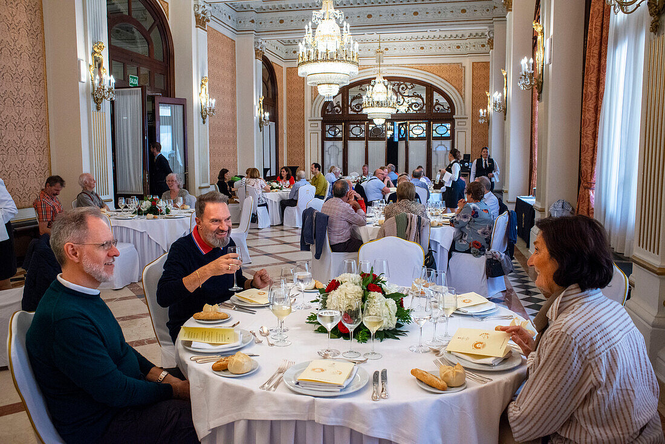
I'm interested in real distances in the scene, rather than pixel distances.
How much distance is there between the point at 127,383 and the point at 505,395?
138cm

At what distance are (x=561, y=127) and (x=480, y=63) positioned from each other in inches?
445

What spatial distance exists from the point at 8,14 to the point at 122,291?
4.06 m

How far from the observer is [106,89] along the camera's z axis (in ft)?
26.5

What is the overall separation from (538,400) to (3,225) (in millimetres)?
5228

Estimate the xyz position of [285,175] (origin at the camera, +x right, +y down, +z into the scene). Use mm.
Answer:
(-1235, -1235, 13641)

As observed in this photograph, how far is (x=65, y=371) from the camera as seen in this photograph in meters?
1.80

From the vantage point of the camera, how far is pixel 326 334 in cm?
227

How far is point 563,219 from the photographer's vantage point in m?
1.81

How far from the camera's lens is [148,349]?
4.19 meters

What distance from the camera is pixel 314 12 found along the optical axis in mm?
7734

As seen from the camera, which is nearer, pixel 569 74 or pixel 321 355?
pixel 321 355

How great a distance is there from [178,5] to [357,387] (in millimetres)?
11251

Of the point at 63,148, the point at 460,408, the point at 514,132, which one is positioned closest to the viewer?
the point at 460,408

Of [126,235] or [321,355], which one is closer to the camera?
[321,355]

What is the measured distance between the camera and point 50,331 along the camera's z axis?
1.80m

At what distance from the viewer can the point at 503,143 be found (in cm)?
1302

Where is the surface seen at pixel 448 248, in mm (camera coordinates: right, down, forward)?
(1312, 298, 5867)

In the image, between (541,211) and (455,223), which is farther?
(541,211)

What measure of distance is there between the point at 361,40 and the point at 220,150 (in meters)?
6.87

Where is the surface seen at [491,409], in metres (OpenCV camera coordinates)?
(0.55, 0.64, 1.78)

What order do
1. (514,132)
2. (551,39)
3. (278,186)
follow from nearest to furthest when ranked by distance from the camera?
(551,39), (514,132), (278,186)

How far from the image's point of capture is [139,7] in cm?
1020
